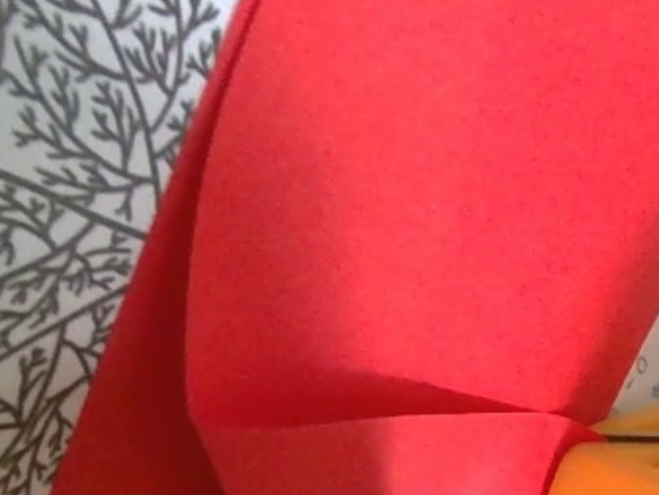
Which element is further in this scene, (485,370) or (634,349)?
(634,349)

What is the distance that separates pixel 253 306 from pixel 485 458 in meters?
0.051

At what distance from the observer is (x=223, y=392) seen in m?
0.078

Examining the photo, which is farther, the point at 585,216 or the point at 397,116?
the point at 585,216

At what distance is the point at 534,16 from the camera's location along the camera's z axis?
0.092 m

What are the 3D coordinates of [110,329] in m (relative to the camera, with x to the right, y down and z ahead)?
(-0.020, 0.007, 0.068)

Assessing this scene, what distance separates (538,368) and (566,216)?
24 millimetres

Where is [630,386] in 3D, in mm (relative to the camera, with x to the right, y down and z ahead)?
(55, 25, 135)

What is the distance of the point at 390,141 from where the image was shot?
0.083 m

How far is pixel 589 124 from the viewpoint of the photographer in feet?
0.342

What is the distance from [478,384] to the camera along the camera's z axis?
10.5 cm

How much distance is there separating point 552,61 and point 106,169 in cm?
5.8

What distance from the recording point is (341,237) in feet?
0.270

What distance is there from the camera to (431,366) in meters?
0.098

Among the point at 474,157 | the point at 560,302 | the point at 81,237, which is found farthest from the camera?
the point at 560,302

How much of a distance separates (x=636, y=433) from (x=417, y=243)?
62 mm

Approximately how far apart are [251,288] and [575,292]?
58 mm

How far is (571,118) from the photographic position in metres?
0.101

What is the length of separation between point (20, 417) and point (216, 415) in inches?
0.78

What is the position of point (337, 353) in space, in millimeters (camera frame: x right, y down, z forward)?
(1, 12, 87)

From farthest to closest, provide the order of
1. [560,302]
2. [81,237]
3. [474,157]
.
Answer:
[560,302]
[474,157]
[81,237]

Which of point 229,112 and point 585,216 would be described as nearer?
point 229,112

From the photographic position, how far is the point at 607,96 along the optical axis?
105 mm
